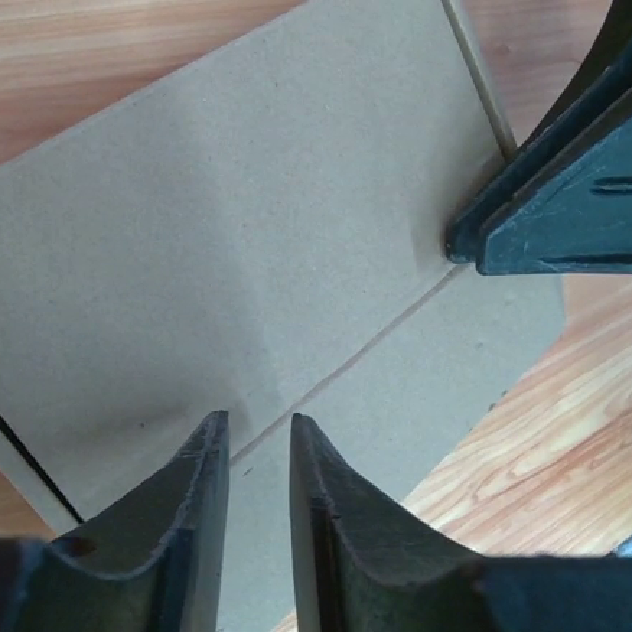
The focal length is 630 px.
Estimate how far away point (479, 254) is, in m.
0.172
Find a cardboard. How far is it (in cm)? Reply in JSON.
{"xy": [186, 267], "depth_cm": 15.1}
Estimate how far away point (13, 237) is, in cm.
13.1
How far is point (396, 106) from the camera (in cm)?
18.1
